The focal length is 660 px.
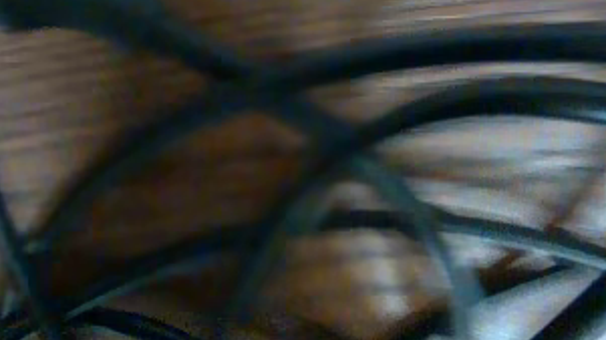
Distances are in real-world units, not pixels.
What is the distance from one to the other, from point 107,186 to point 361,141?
34 millimetres

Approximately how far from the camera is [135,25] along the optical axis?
7.9 cm

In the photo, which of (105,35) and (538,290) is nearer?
(105,35)

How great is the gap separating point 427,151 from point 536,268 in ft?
0.085

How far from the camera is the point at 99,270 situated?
0.088 m

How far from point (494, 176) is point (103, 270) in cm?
5.6

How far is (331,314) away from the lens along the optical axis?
96mm

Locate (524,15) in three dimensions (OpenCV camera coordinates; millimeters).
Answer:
(28, -20, 88)

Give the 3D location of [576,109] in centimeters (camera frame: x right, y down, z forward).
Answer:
(3.6, -0.8, 9.3)

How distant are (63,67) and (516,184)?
0.063 m

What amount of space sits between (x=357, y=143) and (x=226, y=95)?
19mm

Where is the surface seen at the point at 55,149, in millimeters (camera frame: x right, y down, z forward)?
(-32, -3, 81)

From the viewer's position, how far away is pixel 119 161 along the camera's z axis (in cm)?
8.4

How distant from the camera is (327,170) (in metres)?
0.089

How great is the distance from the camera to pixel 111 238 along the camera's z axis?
8.6cm

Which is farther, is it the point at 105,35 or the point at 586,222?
the point at 586,222

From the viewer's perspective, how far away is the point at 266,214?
9.0 cm

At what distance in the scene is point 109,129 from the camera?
0.082m

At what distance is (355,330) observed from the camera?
0.098 meters
